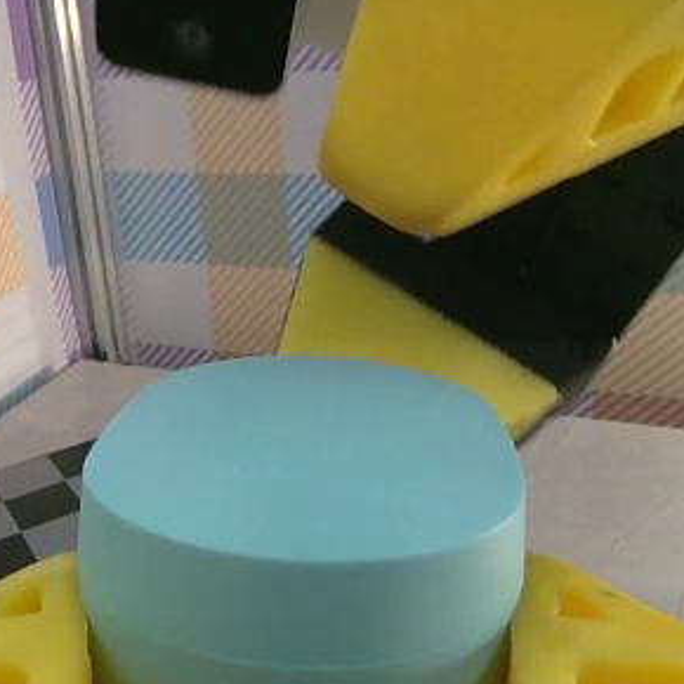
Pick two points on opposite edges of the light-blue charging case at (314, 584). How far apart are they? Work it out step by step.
Physical size ~ 3.5 cm
Edges: (81, 584), (520, 584)
Size in the image = 520 - 81 = 439 px
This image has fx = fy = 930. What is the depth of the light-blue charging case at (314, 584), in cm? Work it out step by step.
Distance = focal length * physical size / size in the image = 930 * 3.5 / 439 = 7.4 cm
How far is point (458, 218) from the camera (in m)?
0.091
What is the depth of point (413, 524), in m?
0.068
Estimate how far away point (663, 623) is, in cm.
7.4
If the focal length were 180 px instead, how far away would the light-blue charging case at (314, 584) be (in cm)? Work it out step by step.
Distance = focal length * physical size / size in the image = 180 * 3.5 / 439 = 1.4 cm
